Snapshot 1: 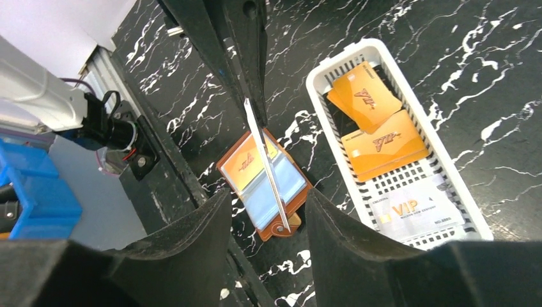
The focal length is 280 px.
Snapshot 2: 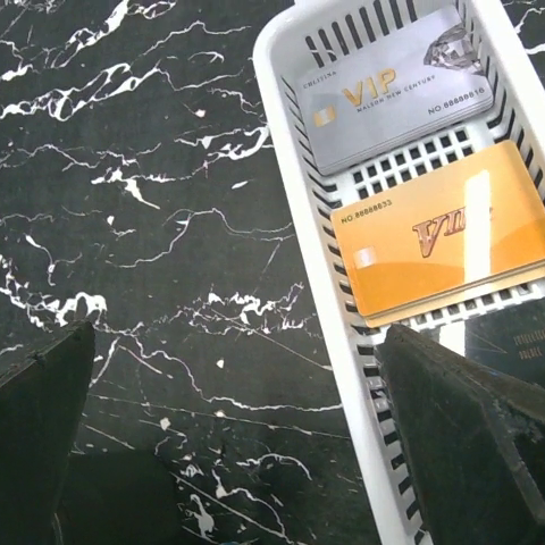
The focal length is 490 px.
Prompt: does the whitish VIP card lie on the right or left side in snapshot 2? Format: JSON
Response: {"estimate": "right"}

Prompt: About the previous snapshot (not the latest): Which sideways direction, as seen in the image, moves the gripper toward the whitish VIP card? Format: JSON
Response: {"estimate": "right"}

